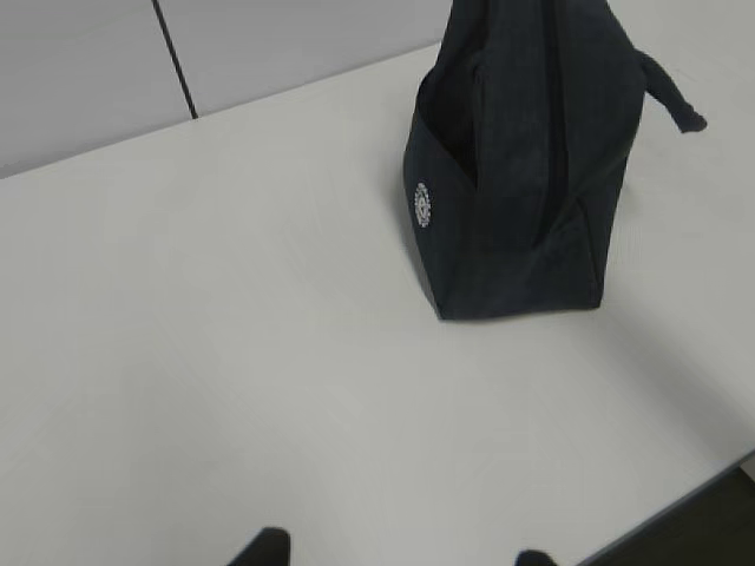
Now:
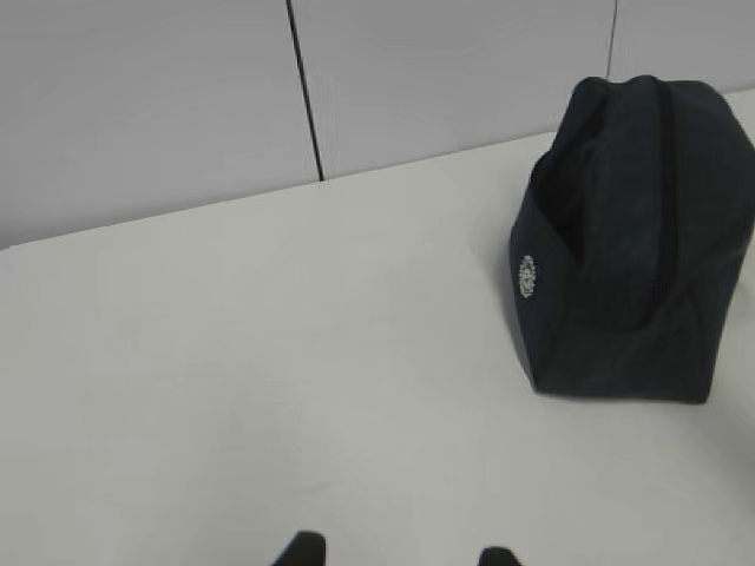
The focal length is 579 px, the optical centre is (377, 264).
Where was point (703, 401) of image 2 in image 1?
[597, 306]
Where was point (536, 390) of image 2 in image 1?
[441, 319]
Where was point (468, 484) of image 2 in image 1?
[384, 423]
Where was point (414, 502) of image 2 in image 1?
[332, 452]
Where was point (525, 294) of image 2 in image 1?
[422, 223]
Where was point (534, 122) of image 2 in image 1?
[416, 35]
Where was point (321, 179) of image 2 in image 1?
[194, 117]
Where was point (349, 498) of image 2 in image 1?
[265, 459]
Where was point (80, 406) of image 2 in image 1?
out of view
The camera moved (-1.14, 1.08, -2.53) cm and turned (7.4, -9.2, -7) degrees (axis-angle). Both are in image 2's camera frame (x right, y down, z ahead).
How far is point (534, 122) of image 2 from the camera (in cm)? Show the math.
In image 1: (416, 35)
Lens distortion: small
Without the rotation = (416, 35) rotated by (-7.4, 9.2, 7) degrees = (531, 125)
Disparity in x = 531 − 534 = -3 px, too small to triangulate
Estimated depth ≈ 72.4 cm
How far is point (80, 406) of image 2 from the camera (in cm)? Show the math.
In image 1: out of view, so can't triangulate
Estimated depth ≈ 46.2 cm
